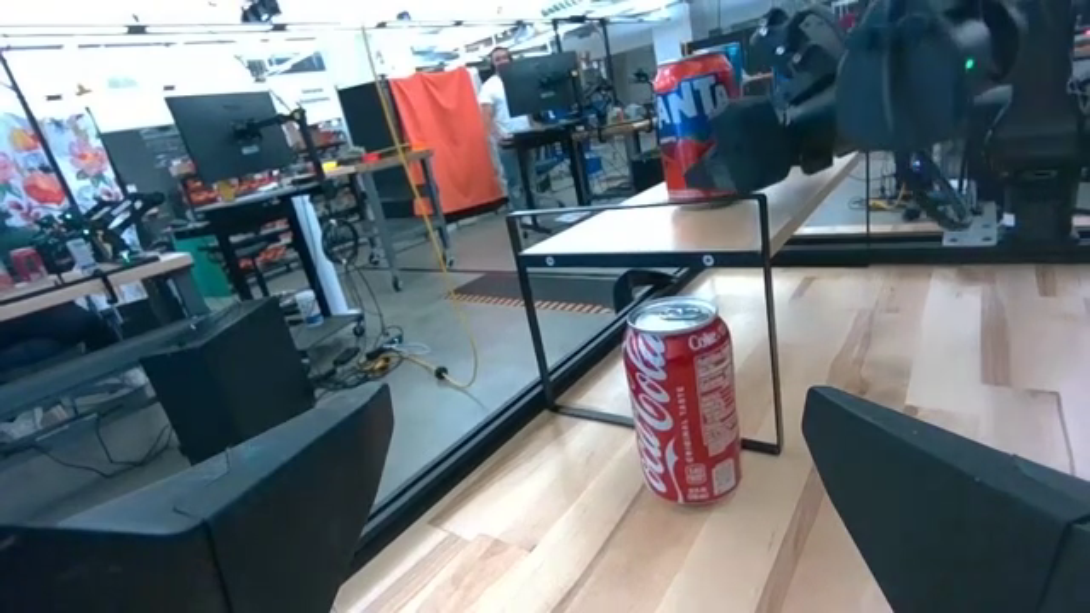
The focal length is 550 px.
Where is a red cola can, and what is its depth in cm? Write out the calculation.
Position in the image: (685, 421)
Opposite edges: (673, 296), (690, 503)
Size in the image = sqrt((690 - 673)^2 + (503 - 296)^2) = 208 px
Physical size: about 12.9 cm
Depth = focal length * physical size / size in the image = 550 * 12.9 / 208 = 34.1 cm
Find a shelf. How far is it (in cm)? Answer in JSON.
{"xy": [707, 227], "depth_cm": 39.5}
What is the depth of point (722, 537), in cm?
32.1
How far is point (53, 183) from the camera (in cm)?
333.5
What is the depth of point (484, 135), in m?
5.071
